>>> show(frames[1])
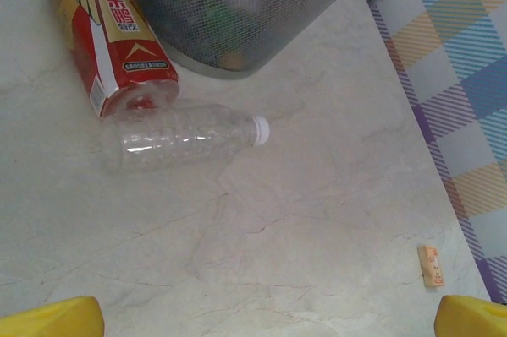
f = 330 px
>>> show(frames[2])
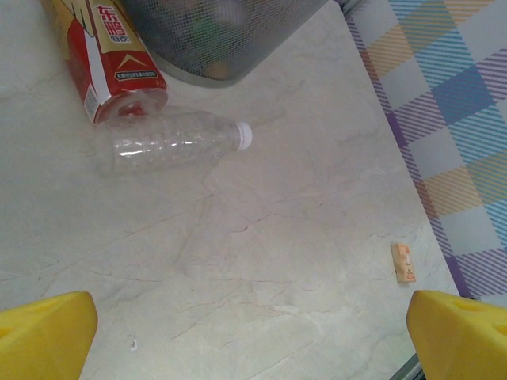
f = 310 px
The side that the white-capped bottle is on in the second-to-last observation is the left.
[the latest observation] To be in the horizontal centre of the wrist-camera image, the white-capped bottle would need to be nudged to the right.
